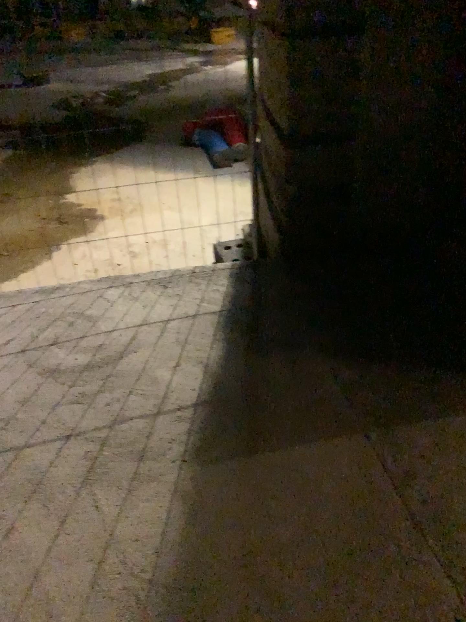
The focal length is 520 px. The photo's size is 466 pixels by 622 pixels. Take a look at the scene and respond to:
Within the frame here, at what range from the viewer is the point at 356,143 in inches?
107

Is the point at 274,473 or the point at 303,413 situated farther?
the point at 303,413

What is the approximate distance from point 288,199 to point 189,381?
138cm

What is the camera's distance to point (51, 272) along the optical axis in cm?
365

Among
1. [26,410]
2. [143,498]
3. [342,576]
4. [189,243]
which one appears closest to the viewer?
[342,576]

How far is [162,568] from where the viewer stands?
1.40 m

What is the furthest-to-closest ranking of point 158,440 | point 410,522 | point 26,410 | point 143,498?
1. point 26,410
2. point 158,440
3. point 143,498
4. point 410,522

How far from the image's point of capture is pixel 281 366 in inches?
81.8

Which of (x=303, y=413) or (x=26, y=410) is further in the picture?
(x=26, y=410)

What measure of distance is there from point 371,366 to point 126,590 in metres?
1.18

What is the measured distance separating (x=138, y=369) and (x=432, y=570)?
129cm

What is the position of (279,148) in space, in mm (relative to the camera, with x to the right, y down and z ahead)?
(267, -884, 2924)

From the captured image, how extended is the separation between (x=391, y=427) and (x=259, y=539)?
0.60 meters

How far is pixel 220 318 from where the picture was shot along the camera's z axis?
2.44 m

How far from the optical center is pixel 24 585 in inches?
55.1

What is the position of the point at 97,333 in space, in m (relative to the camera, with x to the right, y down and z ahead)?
(-0.63, 0.13, 2.41)

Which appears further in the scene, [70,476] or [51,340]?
[51,340]

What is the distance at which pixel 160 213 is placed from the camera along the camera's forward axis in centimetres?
439

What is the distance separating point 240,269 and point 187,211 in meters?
1.76

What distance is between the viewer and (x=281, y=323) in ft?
7.73

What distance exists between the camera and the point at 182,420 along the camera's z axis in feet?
6.16

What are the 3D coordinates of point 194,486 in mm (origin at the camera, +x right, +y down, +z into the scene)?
(-119, 571, 1623)

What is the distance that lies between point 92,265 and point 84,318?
126 centimetres
